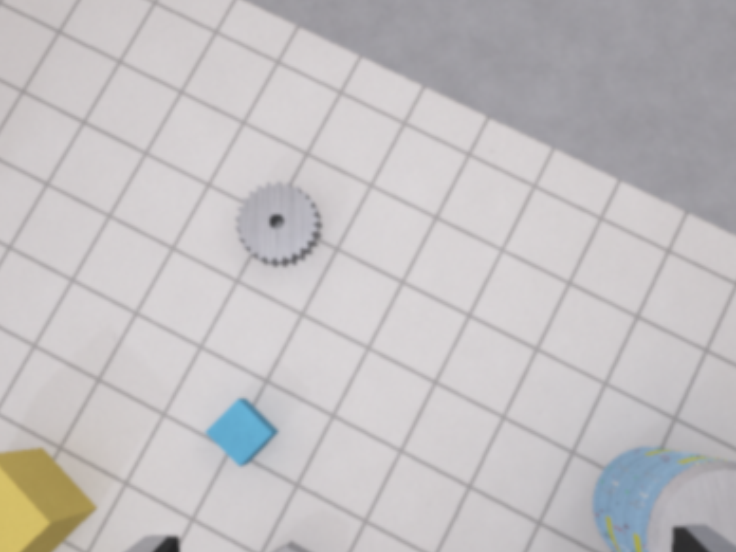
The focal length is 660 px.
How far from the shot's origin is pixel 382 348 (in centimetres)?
42.7

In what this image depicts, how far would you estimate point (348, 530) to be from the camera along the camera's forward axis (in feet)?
1.333

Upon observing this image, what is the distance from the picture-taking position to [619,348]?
0.413m

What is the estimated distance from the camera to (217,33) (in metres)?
0.479

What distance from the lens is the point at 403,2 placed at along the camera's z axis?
4.223 ft

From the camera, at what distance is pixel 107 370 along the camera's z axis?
44.0 centimetres

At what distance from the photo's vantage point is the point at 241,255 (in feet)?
1.466
